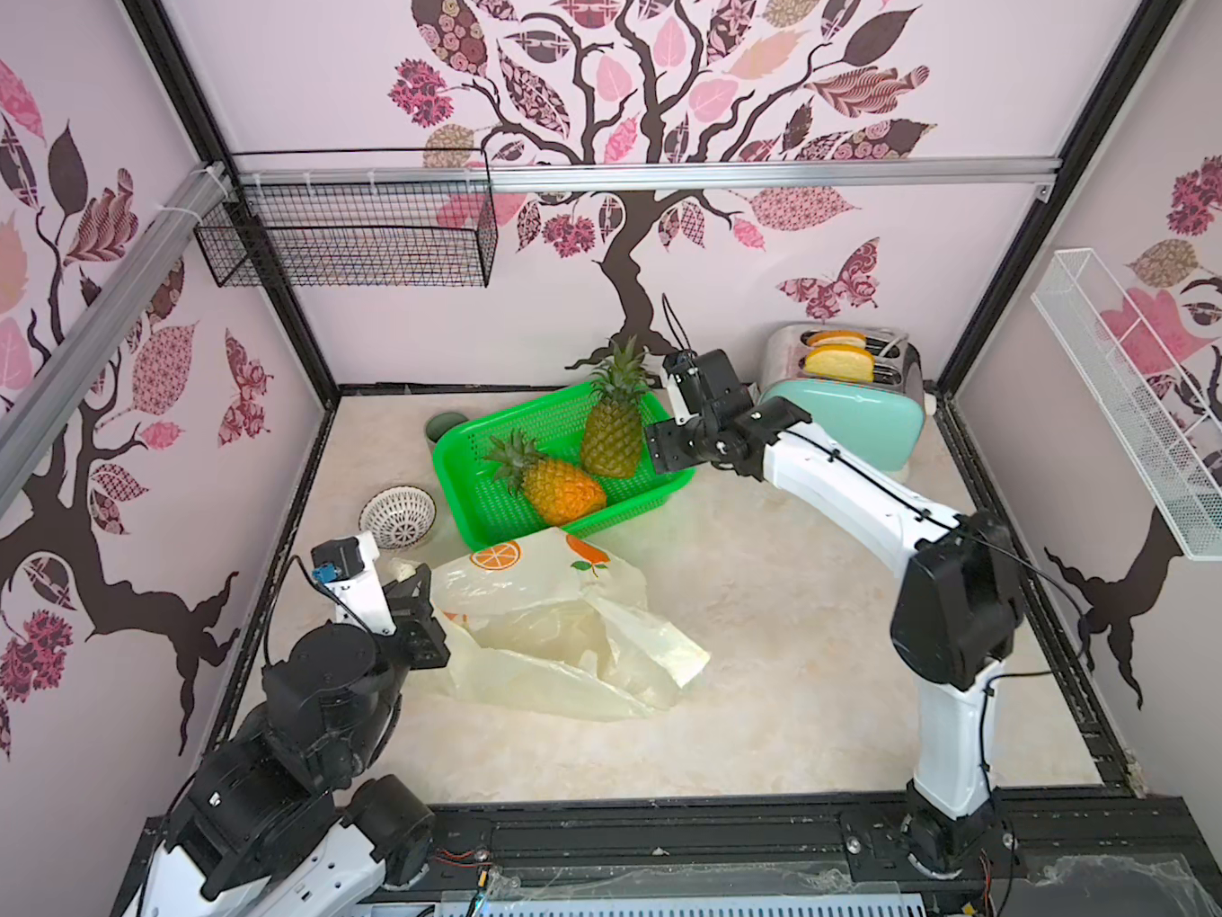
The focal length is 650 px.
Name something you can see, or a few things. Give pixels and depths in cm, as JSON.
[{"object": "white wire shelf", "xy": [1091, 317], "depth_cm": 83.7}, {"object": "back aluminium rail", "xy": [484, 175], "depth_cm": 92.0}, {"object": "green ceramic cup", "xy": [438, 422], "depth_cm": 108.9}, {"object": "bread slice in toaster", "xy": [854, 365], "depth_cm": 98.8}, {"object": "black wire basket", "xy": [303, 236], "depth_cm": 122.6}]
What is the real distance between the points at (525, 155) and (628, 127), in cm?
15.5
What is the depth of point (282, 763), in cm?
47.3
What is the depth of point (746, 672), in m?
0.896
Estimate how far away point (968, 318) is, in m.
1.160
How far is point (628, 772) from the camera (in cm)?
81.0
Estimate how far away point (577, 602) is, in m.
0.674
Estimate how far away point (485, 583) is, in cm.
70.8
